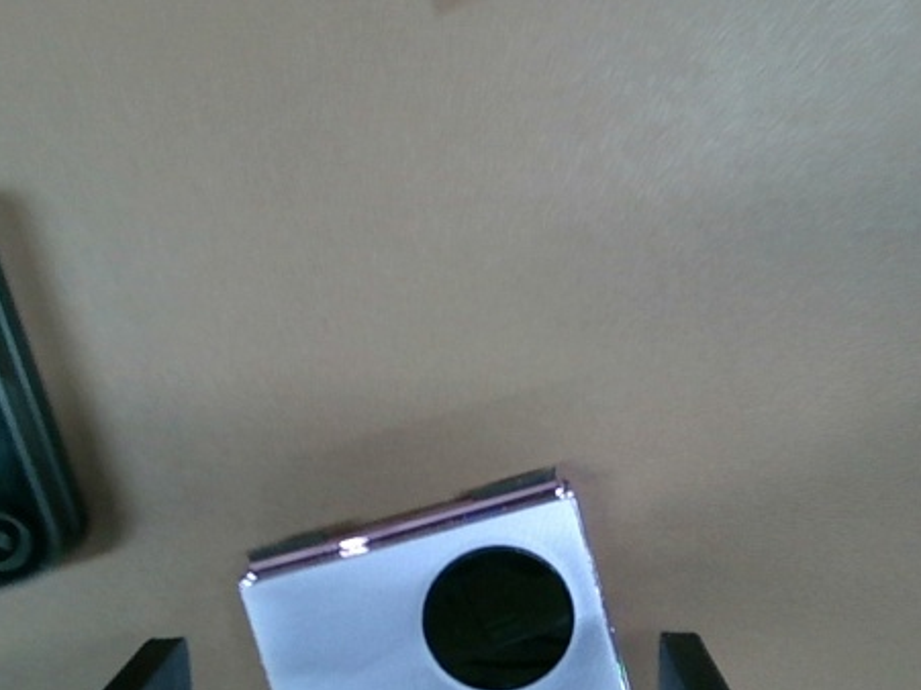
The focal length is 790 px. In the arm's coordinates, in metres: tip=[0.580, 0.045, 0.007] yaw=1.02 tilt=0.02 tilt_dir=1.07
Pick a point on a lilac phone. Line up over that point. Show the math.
Lilac phone: pixel (454, 670)
Going straight down, the gripper lands at: (428, 648)
Gap right in the picture ~ 0.005 m
Gap up in the picture ~ -0.005 m
Picture right, in the arm's axes = (cos(yaw), sin(yaw)) = (cos(1.02), sin(1.02)) = (0.523, 0.852)
Picture up, in the arm's axes = (-sin(yaw), cos(yaw)) = (-0.852, 0.523)
Move = gap right * picture right + gap up * picture up = 0.005 * (0.523, 0.852) + (-0.005) * (-0.852, 0.523) = (0.007, 0.002) m
New position = tip + move = (0.580, 0.045) + (0.007, 0.002) = (0.587, 0.047) m
Distance to move = sqrt(0.007**2 + 0.002**2) = 0.007 m
Lined up to begin with (within 0.02 m)? 0.007 < 0.02, so yes
